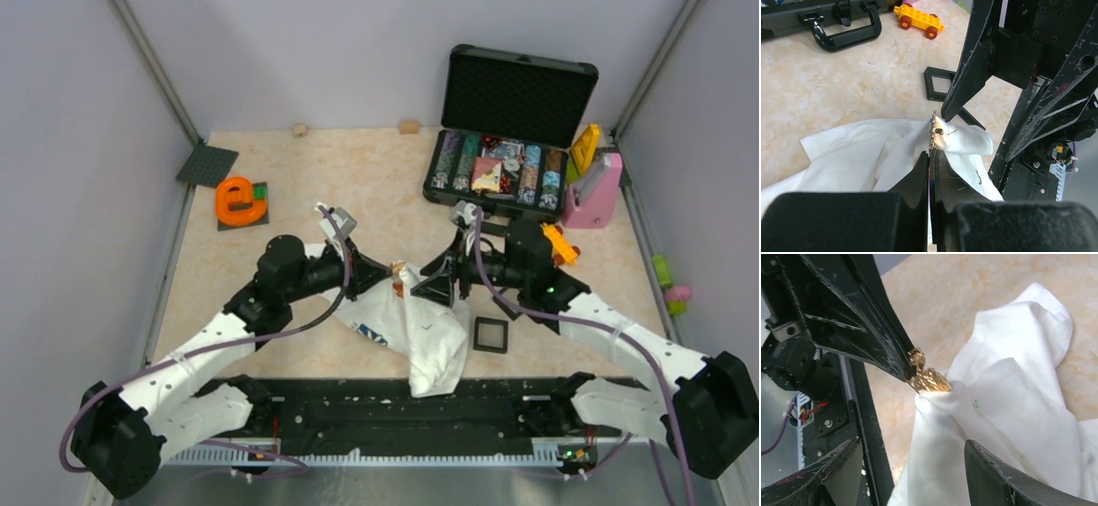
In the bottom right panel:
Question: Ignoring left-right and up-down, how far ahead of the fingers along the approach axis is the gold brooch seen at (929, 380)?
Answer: roughly 26 millimeters

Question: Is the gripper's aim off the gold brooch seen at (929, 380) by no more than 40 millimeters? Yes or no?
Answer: yes

